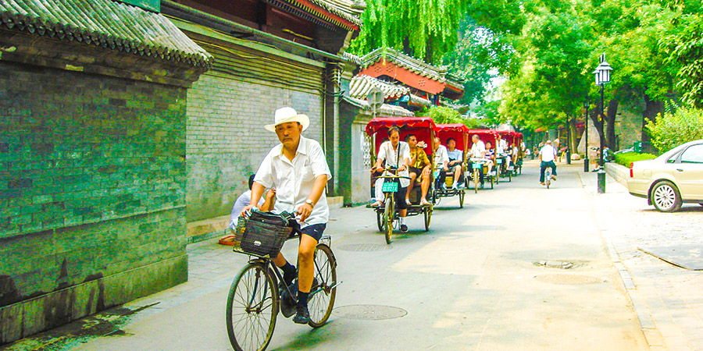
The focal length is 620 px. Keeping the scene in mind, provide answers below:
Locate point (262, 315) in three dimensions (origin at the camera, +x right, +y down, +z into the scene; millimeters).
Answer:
(-695, 1090, 4828)

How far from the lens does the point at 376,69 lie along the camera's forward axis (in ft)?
88.6

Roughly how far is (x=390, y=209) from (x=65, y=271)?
5741 millimetres

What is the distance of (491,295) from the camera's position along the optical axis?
6762 mm

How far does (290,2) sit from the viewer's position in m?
12.7

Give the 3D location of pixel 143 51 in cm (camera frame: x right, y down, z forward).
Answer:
(-217, -129, 648)

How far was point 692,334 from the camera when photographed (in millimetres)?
5148

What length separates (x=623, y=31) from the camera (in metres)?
32.0

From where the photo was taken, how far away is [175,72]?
7.23 m

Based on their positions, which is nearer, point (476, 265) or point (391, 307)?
point (391, 307)

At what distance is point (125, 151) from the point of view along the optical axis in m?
6.62

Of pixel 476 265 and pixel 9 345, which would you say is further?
pixel 476 265

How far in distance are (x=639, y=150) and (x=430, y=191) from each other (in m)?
24.3

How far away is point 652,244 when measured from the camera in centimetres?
970

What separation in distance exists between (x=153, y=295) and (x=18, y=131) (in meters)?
2.40

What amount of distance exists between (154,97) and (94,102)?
902 mm

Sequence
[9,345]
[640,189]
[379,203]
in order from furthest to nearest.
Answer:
[640,189] → [379,203] → [9,345]

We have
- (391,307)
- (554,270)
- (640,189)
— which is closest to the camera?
(391,307)

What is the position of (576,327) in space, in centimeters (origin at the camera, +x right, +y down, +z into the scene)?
(200, 136, 552)

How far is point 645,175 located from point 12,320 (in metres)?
13.5

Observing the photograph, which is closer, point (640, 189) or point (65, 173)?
point (65, 173)

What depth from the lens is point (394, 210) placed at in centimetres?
1096

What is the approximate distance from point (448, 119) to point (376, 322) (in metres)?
22.0
